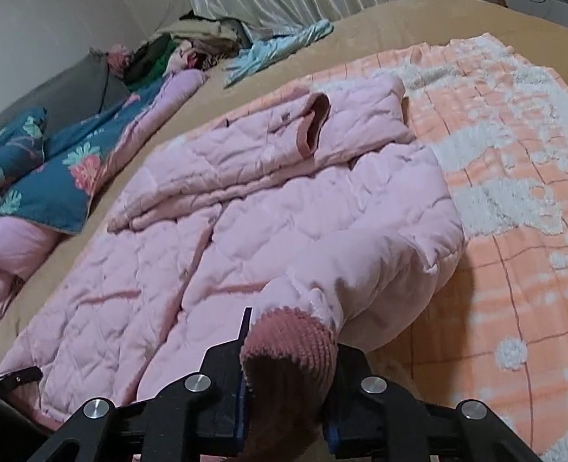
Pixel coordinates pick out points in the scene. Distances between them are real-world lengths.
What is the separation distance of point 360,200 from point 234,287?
0.468ft

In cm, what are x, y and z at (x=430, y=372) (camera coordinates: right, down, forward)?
(9.7, 9.3, 19.1)

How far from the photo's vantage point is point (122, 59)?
1.967 metres

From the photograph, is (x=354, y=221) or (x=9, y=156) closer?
(x=354, y=221)

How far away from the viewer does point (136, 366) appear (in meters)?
0.278

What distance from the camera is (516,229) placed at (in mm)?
229

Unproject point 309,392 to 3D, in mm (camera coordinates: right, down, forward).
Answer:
(6, 39, 74)

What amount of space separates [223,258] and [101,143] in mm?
889

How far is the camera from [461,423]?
0.058 meters

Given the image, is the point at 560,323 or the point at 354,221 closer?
the point at 560,323

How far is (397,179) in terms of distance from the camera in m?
0.304

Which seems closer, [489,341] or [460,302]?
[489,341]

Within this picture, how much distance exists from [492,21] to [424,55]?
0.333m

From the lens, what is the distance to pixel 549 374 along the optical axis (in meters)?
0.144

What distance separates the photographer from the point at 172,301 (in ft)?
1.049

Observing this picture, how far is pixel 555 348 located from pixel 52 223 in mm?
1066

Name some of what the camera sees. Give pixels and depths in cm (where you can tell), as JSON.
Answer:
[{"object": "floral quilt", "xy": [32, 185], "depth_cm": 80.8}, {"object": "wide bed", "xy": [559, 44]}]

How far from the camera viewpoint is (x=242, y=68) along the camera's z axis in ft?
3.946
